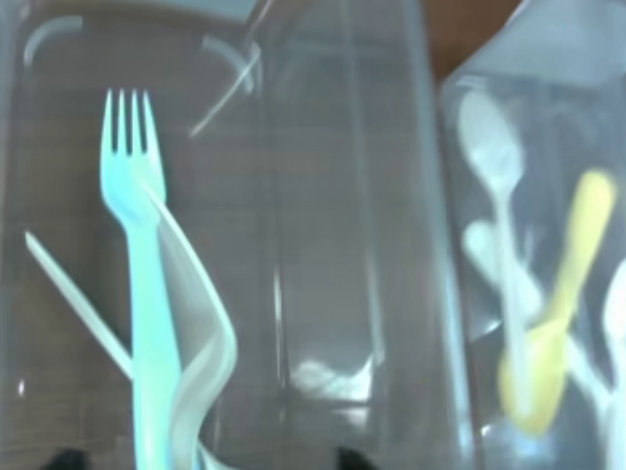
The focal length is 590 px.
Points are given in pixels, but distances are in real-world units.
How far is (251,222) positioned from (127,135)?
2.51 inches

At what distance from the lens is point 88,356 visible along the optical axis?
20.9cm

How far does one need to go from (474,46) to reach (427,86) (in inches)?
1.88

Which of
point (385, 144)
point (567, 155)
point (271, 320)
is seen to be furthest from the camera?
point (567, 155)

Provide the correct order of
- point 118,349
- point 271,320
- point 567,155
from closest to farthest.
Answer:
1. point 118,349
2. point 271,320
3. point 567,155

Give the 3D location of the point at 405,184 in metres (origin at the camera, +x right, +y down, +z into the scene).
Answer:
(0.043, -0.024, 0.296)

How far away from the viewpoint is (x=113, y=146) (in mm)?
235

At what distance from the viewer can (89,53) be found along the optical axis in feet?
0.80

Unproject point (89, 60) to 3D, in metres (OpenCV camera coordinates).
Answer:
(-0.094, -0.074, 0.242)

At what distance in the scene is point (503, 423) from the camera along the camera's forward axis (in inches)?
11.00

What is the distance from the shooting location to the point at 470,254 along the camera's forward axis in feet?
0.96

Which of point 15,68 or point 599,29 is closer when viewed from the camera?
point 15,68

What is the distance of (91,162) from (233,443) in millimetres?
126

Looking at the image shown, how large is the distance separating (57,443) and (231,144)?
0.469 ft

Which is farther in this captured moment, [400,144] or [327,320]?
[400,144]

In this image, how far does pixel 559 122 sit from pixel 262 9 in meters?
0.18

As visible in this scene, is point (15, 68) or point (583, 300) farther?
point (583, 300)

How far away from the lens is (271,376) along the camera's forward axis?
239 mm

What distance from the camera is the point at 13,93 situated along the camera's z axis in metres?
0.22

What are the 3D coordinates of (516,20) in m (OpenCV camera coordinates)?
(0.090, -0.096, 0.290)

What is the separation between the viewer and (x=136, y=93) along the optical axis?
0.812 feet

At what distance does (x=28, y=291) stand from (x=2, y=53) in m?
0.10

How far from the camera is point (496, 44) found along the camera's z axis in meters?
0.30
